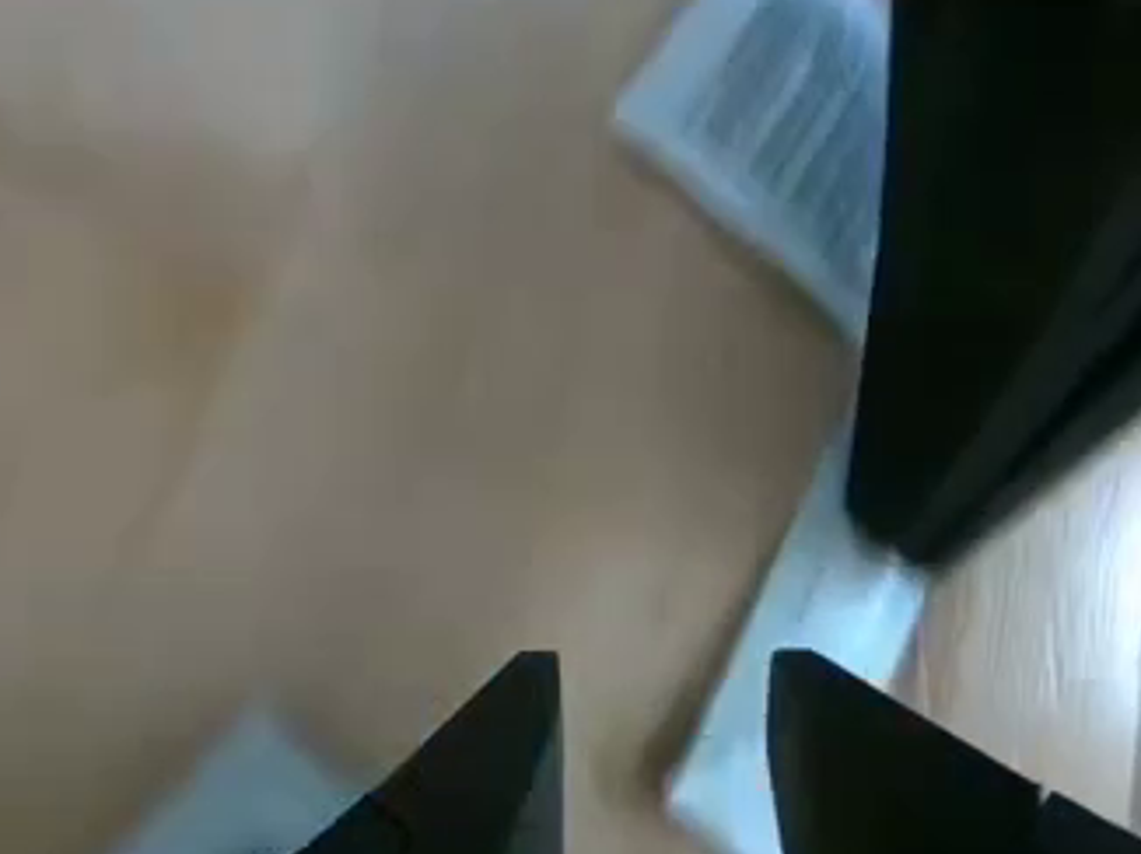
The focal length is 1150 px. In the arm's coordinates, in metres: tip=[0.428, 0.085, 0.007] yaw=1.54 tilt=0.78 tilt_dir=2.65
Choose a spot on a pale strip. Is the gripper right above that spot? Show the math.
Pale strip: pixel (736, 757)
Going straight down, the gripper lands at: (627, 736)
Gap right in the image ≈ 0.014 m
Gap up in the image ≈ -0.002 m
Image right, in the arm's axes = (cos(yaw), sin(yaw)) = (cos(1.54), sin(1.54)) = (0.031, 1.000)
Image up, in the arm's axes = (-sin(yaw), cos(yaw)) = (-1.000, 0.031)
Move = gap right × image right + gap up × image up = 0.014 × (0.031, 1.000) + (-0.002) × (-1.000, 0.031) = (0.002, 0.014) m
Goal = tip + move = (0.428, 0.085) + (0.002, 0.014) = (0.430, 0.099) m
Length of the move = √(0.002² + 0.014²) = 0.014 m
Lined up (within 0.02 m)? 0.014 < 0.02, so yes
